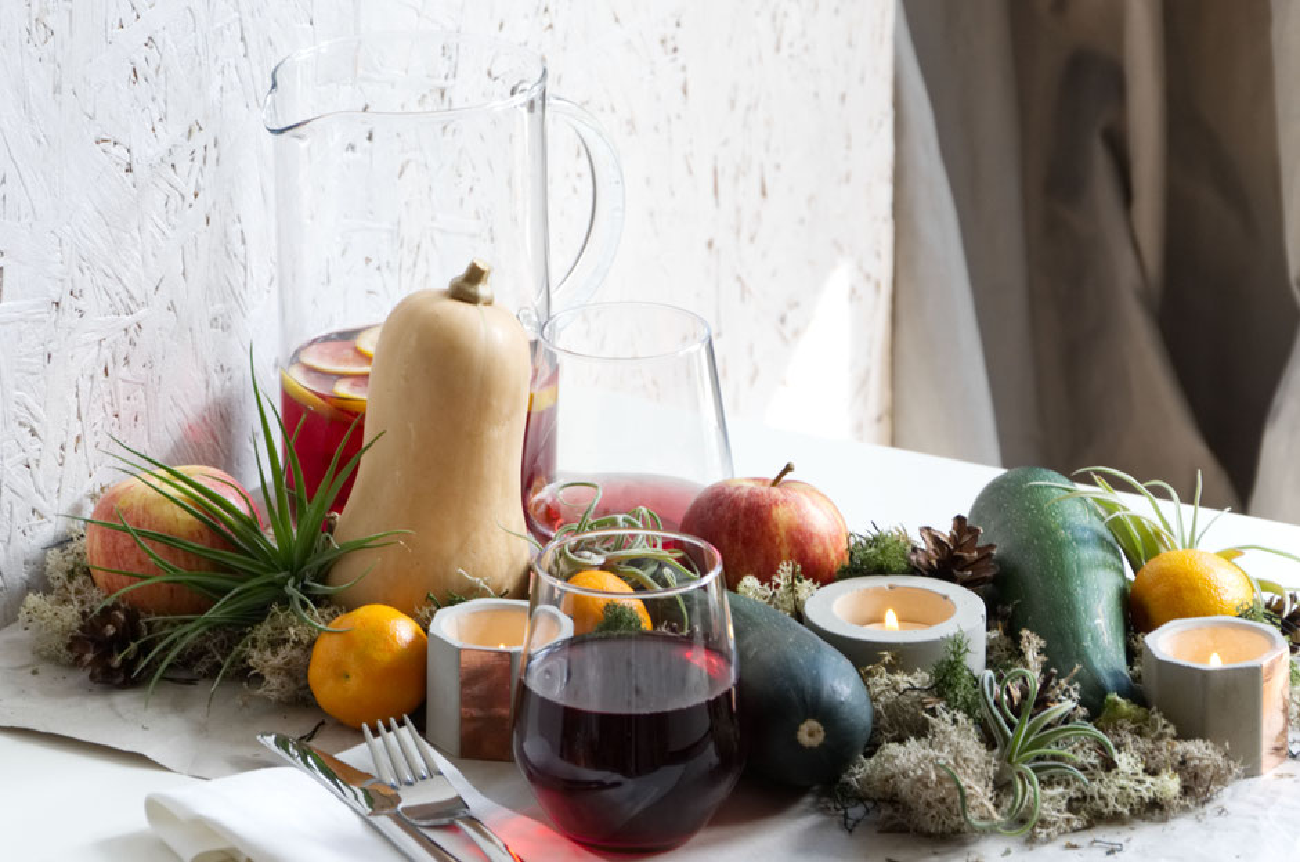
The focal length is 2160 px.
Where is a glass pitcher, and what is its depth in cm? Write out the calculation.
Position in the image: (412, 202)
Edges: (284, 418), (512, 44)
Apparent size = sqrt((512 - 284)^2 + (418 - 44)^2) = 438 px
Real size ≈ 22.7 cm
Distance = focal length * real size / apparent size = 2160 * 22.7 / 438 = 111.9 cm
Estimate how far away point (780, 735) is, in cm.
86.7
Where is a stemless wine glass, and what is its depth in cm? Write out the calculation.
Position in the image: (629, 688)
Edges: (627, 530), (632, 851)
Apparent size = sqrt((632 - 627)^2 + (851 - 530)^2) = 321 px
Real size ≈ 12.3 cm
Distance = focal length * real size / apparent size = 2160 * 12.3 / 321 = 82.8 cm
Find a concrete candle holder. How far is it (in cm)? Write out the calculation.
Position in the image: (906, 624)
Edges: (804, 612), (983, 626)
Apparent size = sqrt((983 - 804)^2 + (626 - 612)^2) = 180 px
Real size ≈ 7.9 cm
Distance = focal length * real size / apparent size = 2160 * 7.9 / 180 = 94.8 cm
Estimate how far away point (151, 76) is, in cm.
107.3
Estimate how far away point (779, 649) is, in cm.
87.7
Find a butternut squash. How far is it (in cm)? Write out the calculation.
Position in the image: (440, 451)
Edges: (412, 612), (476, 260)
Apparent size = sqrt((476 - 412)^2 + (612 - 260)^2) = 358 px
Real size ≈ 16.5 cm
Distance = focal length * real size / apparent size = 2160 * 16.5 / 358 = 99.6 cm
